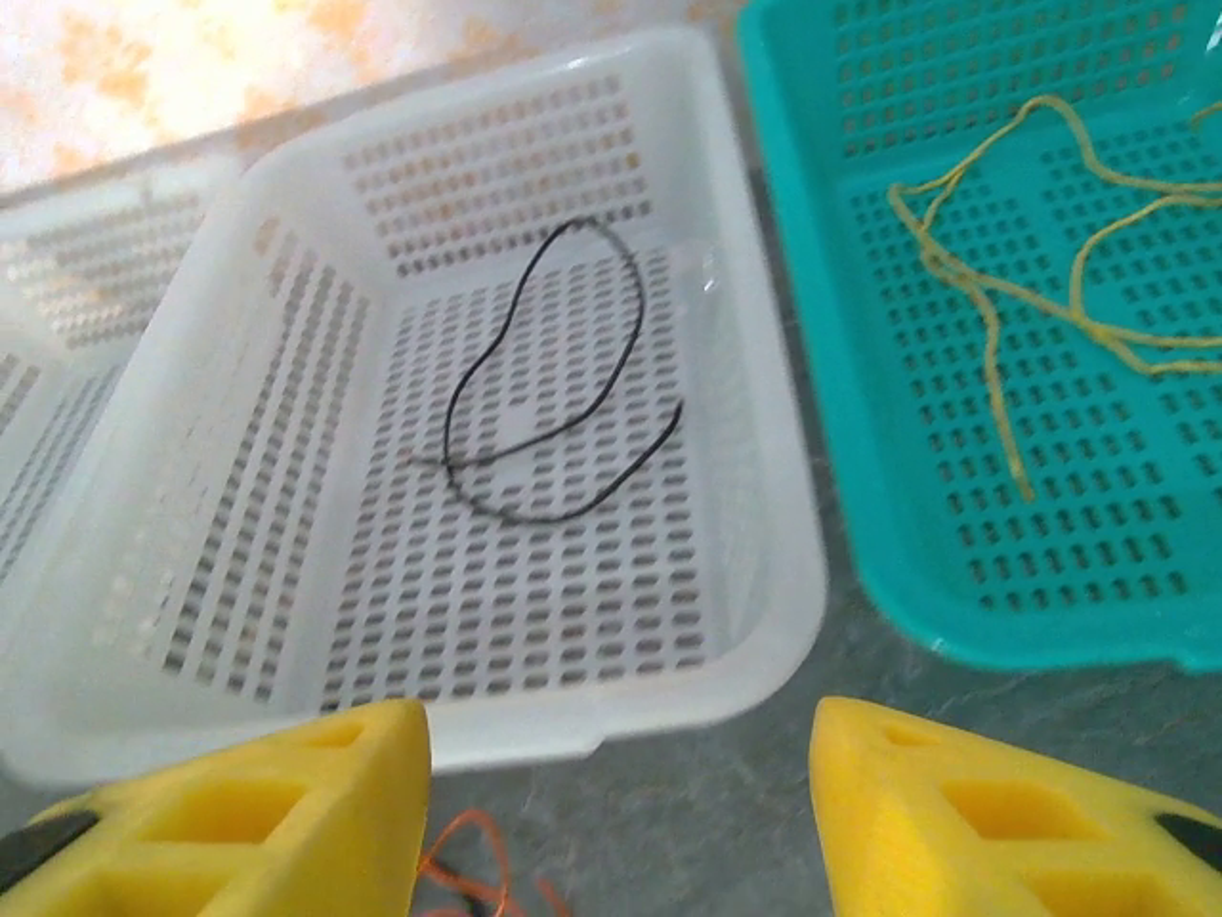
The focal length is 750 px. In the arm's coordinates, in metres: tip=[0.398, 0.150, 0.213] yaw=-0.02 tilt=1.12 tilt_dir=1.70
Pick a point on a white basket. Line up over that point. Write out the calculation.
White basket: at (256, 564)
Where the gripper would land: (798, 903)
Error right in the picture: about -0.213 m
Error up in the picture: about 0.131 m
Picture right, in the arm's axes = (cos(yaw), sin(yaw)) = (cos(-0.02), sin(-0.02)) = (1.000, -0.020)
Picture up, in the arm's axes = (-sin(yaw), cos(yaw)) = (0.020, 1.000)
Move = error right * picture right + error up * picture up = -0.213 * (1.000, -0.020) + 0.131 * (0.020, 1.000) = (-0.210, 0.135) m
New position = tip + move = (0.398, 0.150) + (-0.210, 0.135) = (0.188, 0.285) m
Length of the move = sqrt((-0.210)^2 + 0.135^2) = 0.250 m
Already lined up (within 0.02 m)? 0.250 >= 0.02, so no
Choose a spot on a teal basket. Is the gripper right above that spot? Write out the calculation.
Teal basket: at (875, 94)
Where the gripper would land: (798, 903)
Error right in the picture: about 0.099 m
Error up in the picture: about 0.361 m
Picture right, in the arm's axes = (cos(yaw), sin(yaw)) = (cos(-0.02), sin(-0.02)) = (1.000, -0.020)
Picture up, in the arm's axes = (-sin(yaw), cos(yaw)) = (0.020, 1.000)
Move = error right * picture right + error up * picture up = 0.099 * (1.000, -0.020) + 0.361 * (0.020, 1.000) = (0.106, 0.359) m
New position = tip + move = (0.398, 0.150) + (0.106, 0.359) = (0.504, 0.509) m
Length of the move = sqrt(0.106^2 + 0.359^2) = 0.374 m
Lined up (within 0.02 m)? 0.374 >= 0.02, so no
